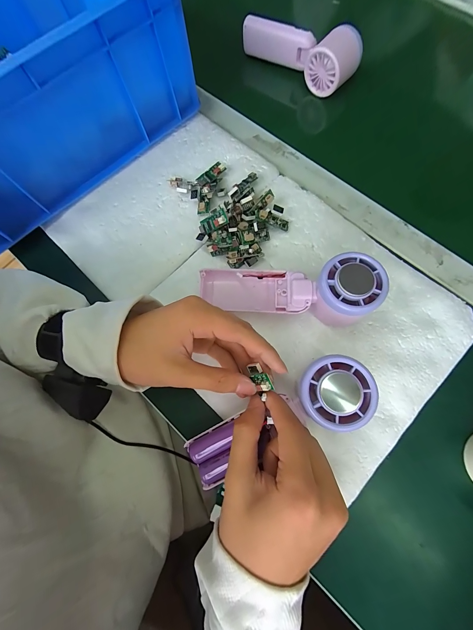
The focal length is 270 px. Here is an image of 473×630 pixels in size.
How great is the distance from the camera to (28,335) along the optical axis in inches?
9.30

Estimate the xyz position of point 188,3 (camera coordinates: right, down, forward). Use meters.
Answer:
(-0.100, -0.657, 0.563)

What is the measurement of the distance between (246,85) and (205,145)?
0.211m

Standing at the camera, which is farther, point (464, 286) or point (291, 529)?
point (464, 286)

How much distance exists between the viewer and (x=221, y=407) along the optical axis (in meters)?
0.257

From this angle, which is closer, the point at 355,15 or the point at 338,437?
the point at 338,437

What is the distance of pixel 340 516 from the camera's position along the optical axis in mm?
168

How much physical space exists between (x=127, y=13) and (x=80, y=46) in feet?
0.172

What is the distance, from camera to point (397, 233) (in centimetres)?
30.9

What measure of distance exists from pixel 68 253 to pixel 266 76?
0.403m

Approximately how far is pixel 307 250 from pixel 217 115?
0.241 metres

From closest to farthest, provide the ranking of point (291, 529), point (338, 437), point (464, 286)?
point (291, 529), point (338, 437), point (464, 286)

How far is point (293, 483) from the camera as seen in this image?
165mm

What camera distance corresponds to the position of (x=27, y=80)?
8.58 inches

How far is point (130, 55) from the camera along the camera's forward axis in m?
0.261

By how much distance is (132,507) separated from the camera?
30.7 centimetres

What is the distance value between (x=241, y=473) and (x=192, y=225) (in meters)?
0.248

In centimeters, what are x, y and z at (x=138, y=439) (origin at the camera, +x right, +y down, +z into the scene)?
(-12.3, 15.6, 33.4)

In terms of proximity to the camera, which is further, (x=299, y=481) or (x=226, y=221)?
(x=226, y=221)

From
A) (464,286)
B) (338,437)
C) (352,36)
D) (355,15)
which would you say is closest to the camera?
(338,437)

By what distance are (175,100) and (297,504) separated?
42.5 cm

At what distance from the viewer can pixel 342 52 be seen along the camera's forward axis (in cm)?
35.1

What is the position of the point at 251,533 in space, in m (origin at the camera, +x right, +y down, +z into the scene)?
(0.009, 0.138, 0.168)
